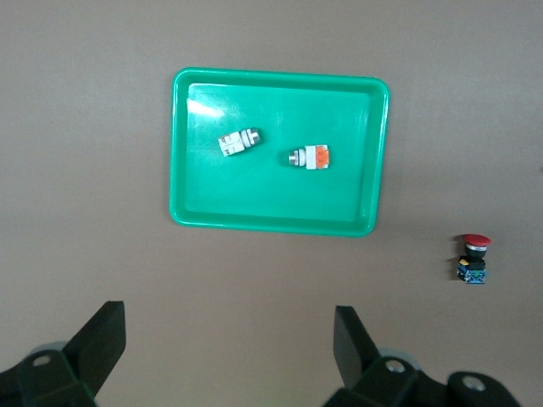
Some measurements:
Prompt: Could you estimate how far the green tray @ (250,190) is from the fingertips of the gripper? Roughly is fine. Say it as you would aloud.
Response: forty-four centimetres

